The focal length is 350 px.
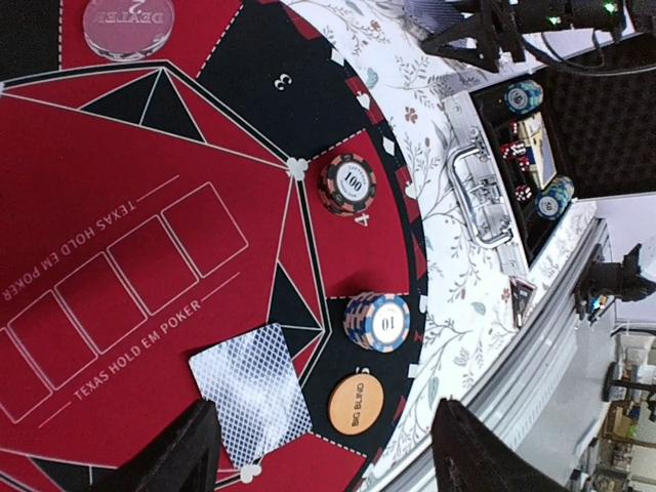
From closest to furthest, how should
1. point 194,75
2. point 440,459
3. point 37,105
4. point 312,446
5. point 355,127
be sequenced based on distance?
point 440,459 < point 37,105 < point 194,75 < point 312,446 < point 355,127

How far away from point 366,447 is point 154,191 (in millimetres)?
240

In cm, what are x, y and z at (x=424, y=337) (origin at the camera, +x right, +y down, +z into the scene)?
(8.6, 8.3, 28.6)

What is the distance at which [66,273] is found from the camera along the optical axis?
151 millimetres

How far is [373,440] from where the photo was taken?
0.25m

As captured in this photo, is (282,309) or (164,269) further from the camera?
(282,309)

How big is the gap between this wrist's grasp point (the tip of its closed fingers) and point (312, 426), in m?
0.15

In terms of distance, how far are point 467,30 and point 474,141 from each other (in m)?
0.11

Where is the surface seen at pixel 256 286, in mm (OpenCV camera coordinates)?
(-42, 27, 209)

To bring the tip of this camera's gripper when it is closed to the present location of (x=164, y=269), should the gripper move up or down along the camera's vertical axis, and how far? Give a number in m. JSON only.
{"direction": "up", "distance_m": 0.037}

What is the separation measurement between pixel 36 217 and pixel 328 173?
178mm

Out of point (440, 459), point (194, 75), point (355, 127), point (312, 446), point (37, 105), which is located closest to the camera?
point (440, 459)

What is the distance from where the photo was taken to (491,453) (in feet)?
0.20

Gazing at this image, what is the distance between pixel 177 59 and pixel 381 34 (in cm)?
19.1

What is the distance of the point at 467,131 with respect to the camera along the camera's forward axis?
30.8cm

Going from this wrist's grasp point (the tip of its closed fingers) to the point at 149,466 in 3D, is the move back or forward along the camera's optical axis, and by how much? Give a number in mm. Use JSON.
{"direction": "back", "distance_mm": 37}

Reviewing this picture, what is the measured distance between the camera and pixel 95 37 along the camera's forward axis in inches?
6.06

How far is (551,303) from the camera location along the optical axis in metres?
0.44

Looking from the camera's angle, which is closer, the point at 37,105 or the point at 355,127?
the point at 37,105

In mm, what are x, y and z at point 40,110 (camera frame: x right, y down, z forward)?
(-162, -75, 143)

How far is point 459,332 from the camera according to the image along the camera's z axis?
0.31m

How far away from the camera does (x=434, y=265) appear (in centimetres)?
29.5

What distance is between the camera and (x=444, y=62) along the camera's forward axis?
32.9 cm

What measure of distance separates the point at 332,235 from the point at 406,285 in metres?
0.08

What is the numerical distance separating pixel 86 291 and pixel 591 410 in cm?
95.7

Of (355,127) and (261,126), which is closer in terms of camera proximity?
(261,126)

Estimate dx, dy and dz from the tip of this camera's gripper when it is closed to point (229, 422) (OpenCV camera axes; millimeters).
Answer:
(-59, 59, 95)
